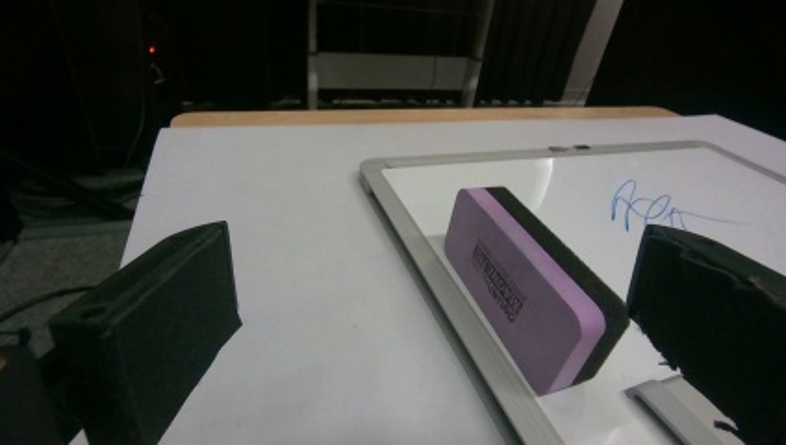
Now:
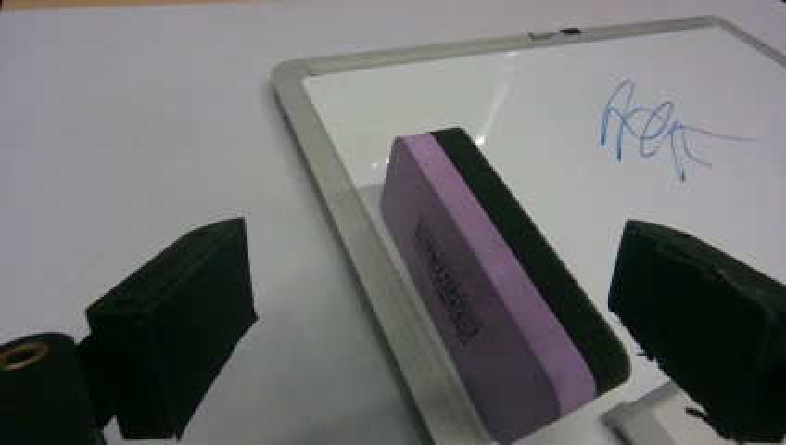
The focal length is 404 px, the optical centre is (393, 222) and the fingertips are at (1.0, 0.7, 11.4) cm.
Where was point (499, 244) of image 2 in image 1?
[534, 244]
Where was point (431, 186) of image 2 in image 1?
[486, 213]
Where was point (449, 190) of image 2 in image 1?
[499, 216]
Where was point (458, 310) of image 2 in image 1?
[507, 296]
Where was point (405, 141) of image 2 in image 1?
[466, 191]
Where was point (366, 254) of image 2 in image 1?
[435, 275]
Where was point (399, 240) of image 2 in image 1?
[460, 265]
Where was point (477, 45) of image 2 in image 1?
[508, 154]
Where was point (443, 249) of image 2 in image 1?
[495, 255]
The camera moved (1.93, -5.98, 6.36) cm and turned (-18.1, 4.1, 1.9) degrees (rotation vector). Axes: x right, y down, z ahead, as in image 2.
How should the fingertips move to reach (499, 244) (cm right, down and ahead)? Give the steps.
Match in image 1: (534, 244)
Lens distortion: small
With the camera's turn undone = (534, 244) rotated by (18.1, -4.1, -1.9) degrees = (505, 110)
Shift in y = 110 - 244 = -134 px
Pixels from centre = 110 - 222 = -112 px
Depth = (focal length * move down - pixels from centre * move ahead) / shift = (404 * (-5.98) - (-112) * 6.36) / (-134) = (-2415.92 - (-712.32)) / (-134) = -1703.6 / (-134) = 12.7 cm
Right of the camera = (x - centre x) * depth / focal length = (499 - 393) * 12.7 / 404 = 3.3 cm
Down from the camera = (y - centre y) * depth / focal length = (244 - 222) * 12.7 / 404 = 0.7 cm
From the fingertips = (right, down, depth) - fingertips = (3.3, 0.7, 12.7) - (1.0, 0.7, 11.4) = (2.3, 0.0, 1.3) cm
Would the fingertips close on that exact spot? maybe
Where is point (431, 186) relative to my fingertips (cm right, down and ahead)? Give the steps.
Match in image 1: (486, 213)
Lens distortion: small
With the camera's turn undone = (486, 213) rotated by (18.1, -4.1, -1.9) degrees = (458, 78)
Shift in y = 78 - 186 = -108 px
Pixels from centre = 78 - 222 = -144 px
Depth = (focal length * move down - pixels from centre * move ahead) / shift = (404 * (-5.98) - (-144) * 6.36) / (-108) = (-2415.92 - (-915.84)) / (-108) = -1500.08 / (-108) = 13.9 cm
Right of the camera = (x - centre x) * depth / focal length = (431 - 393) * 13.9 / 404 = 1.3 cm
Down from the camera = (y - centre y) * depth / focal length = (186 - 222) * 13.9 / 404 = -1.2 cm
From the fingertips = (right, down, depth) - fingertips = (1.3, -1.2, 13.9) - (1.0, 0.7, 11.4) = (0.3, -1.9, 2.5) cm
Would the fingertips close on that exact spot? no
